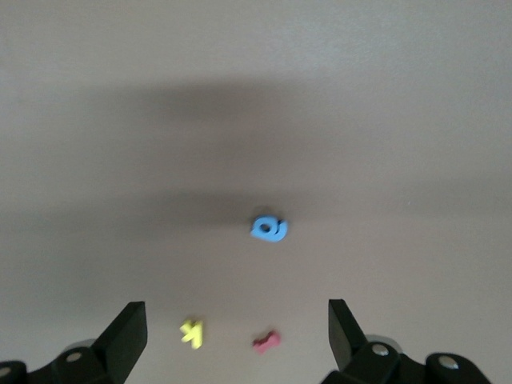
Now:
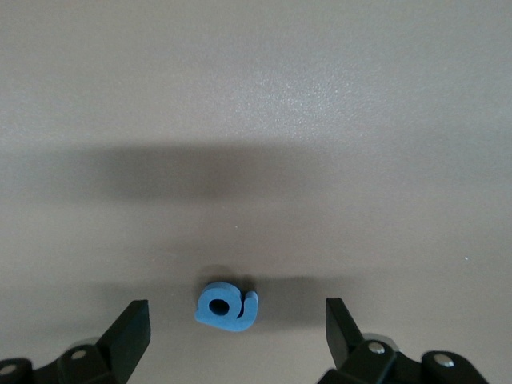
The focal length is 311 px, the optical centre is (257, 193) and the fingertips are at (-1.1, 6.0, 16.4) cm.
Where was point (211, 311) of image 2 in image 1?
[260, 230]
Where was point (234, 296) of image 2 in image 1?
[273, 222]
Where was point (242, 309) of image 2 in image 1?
[277, 229]
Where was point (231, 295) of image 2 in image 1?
[272, 221]
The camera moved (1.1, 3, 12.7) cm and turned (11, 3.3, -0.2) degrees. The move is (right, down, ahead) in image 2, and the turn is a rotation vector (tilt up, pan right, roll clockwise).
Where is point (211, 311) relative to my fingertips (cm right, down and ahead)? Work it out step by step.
In image 1: (260, 230)
Lens distortion: small
Without the rotation = (260, 230) rotated by (-11, -3.3, 0.2) degrees = (242, 293)
Shift in x = 242 - 211 = 31 px
Pixels from centre = 242 - 257 = -15 px
Depth = (focal length × move right - pixels from centre × move ahead) / shift = (311 × 1.1 - (-15) × 12.7) / 31 = (342.1 - (-190.5)) / 31 = 532.6 / 31 = 17.2 cm
Right of the camera = (x - centre x) × depth / focal length = (211 - 257) × 17.2 / 311 = -2.5 cm
Down from the camera = (y - centre y) × depth / focal length = (311 - 193) × 17.2 / 311 = 6.5 cm
Offset = (right, down, depth) - fingertips = (-2.5, 6.5, 17.2) - (-1.1, 6.0, 16.4) = (-1.4, 0.5, 0.8) cm
Between the fingers? maybe
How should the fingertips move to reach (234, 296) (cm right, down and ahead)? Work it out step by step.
In image 1: (273, 222)
Lens distortion: small
Without the rotation = (273, 222) rotated by (-11, -3.3, 0.2) degrees = (255, 284)
Shift in x = 255 - 234 = 21 px
Pixels from centre = 255 - 257 = -2 px
Depth = (focal length × move right - pixels from centre × move ahead) / shift = (311 × 1.1 - (-2) × 12.7) / 21 = (342.1 - (-25.4)) / 21 = 367.5 / 21 = 17.5 cm
Right of the camera = (x - centre x) × depth / focal length = (234 - 257) × 17.5 / 311 = -1.3 cm
Down from the camera = (y - centre y) × depth / focal length = (296 - 193) × 17.5 / 311 = 5.8 cm
Offset = (right, down, depth) - fingertips = (-1.3, 5.8, 17.5) - (-1.1, 6.0, 16.4) = (-0.2, -0.2, 1.1) cm
Between the fingers? maybe
